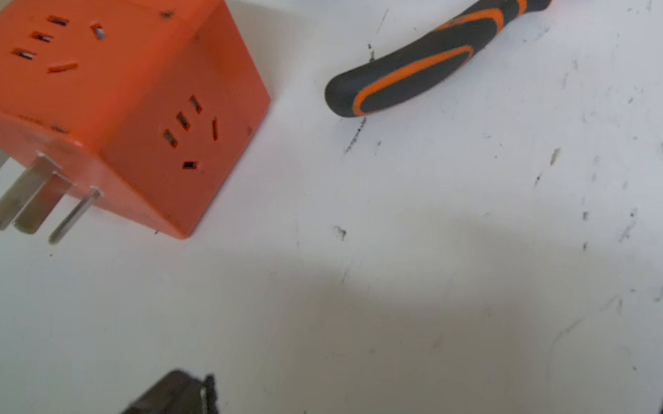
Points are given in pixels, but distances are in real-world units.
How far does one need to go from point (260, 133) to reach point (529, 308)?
0.380 feet

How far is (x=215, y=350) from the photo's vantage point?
0.166 m

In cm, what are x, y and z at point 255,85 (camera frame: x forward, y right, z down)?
(18.3, -2.7, -4.3)

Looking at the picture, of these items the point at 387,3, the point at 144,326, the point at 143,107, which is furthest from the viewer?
the point at 387,3

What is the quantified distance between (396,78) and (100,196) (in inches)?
4.09

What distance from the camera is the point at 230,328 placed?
6.58 inches

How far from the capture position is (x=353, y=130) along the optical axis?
0.189 meters

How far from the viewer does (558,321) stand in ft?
0.475

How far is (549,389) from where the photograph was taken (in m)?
0.139

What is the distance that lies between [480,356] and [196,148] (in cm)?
10.8

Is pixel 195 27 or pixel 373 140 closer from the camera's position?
pixel 195 27

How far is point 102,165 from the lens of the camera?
0.142 metres

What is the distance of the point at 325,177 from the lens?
18.2cm

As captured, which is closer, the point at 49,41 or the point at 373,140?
the point at 49,41

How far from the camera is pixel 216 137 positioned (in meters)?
0.174

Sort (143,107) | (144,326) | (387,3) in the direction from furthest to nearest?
1. (387,3)
2. (144,326)
3. (143,107)

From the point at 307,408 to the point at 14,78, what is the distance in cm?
11.6

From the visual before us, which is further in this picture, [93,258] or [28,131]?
[93,258]

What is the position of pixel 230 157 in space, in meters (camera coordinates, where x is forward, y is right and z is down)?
(0.186, -0.034, -0.018)

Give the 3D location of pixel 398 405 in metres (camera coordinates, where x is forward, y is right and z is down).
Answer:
(0.147, 0.021, 0.052)

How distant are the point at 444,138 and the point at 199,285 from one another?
9.6 centimetres

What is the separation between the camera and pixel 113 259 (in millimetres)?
187
